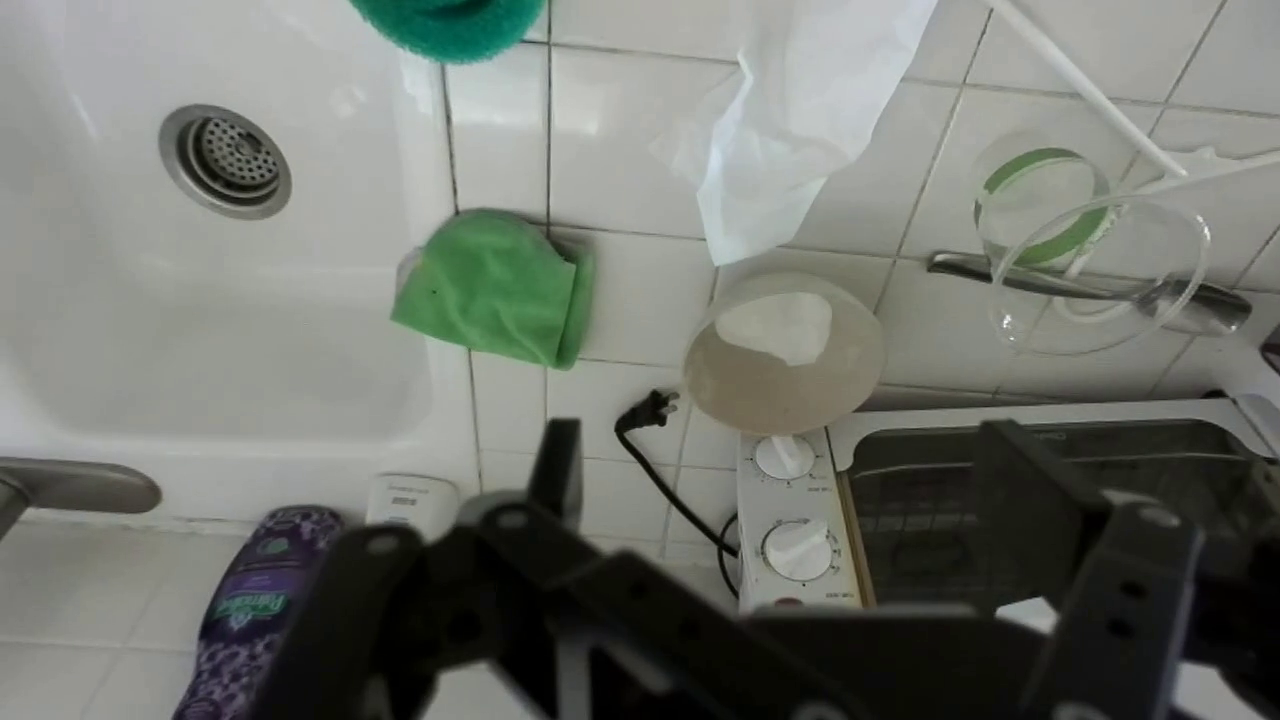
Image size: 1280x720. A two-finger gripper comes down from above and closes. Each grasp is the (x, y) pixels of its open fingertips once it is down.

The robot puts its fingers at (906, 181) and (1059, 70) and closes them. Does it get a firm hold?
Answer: No

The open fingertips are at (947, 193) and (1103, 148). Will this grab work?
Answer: Yes

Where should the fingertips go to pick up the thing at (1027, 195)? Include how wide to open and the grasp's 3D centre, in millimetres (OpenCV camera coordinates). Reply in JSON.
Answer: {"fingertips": [[951, 234], [1100, 137]], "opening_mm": 89, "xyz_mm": [218, -99, 422]}

